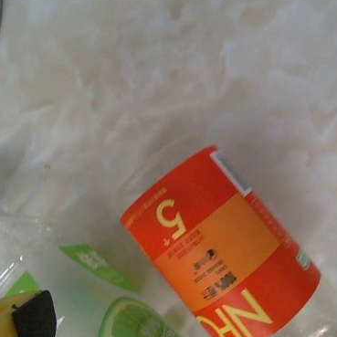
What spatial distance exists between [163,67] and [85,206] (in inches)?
3.77

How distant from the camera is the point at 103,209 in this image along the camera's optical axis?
21.5cm

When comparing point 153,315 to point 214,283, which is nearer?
point 214,283

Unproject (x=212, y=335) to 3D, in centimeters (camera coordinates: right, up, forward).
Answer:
(1.9, -7.1, 15.1)

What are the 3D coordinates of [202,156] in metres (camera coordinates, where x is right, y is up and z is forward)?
(0.015, 0.005, 0.152)

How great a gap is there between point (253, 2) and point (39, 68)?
14.1 centimetres

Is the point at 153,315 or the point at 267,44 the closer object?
the point at 153,315

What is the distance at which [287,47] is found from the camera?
20.8 cm

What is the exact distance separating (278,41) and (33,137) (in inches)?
6.34

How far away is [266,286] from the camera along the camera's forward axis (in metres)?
0.14

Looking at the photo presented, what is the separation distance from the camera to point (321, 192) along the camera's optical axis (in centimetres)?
19.1

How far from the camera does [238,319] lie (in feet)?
0.45

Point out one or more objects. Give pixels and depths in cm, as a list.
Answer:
- lime-labelled bottle (122, 333): 15.1 cm

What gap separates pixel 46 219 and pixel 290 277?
14.7 cm

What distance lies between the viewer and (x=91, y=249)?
195 millimetres

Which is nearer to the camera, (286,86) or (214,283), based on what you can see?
(214,283)

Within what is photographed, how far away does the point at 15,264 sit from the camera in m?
0.16

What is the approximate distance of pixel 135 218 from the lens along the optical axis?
15.3 centimetres
